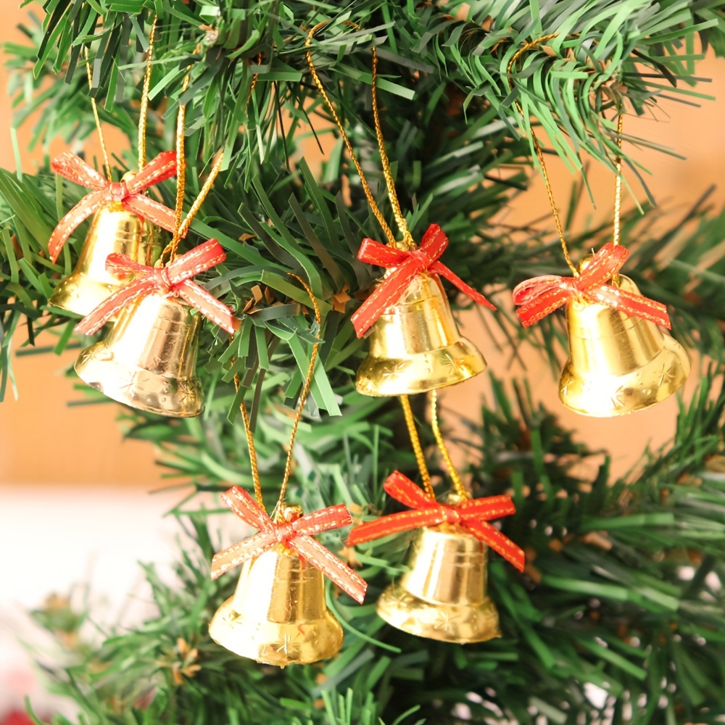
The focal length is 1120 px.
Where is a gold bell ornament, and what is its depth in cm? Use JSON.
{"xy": [281, 568], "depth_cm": 21.4}
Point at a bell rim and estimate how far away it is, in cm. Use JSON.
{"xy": [226, 628], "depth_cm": 21.7}
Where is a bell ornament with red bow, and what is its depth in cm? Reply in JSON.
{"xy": [154, 333], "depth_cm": 20.0}
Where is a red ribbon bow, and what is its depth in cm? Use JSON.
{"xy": [441, 514], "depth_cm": 22.5}
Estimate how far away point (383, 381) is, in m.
0.20
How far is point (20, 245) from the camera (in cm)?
21.5
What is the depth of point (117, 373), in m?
0.20
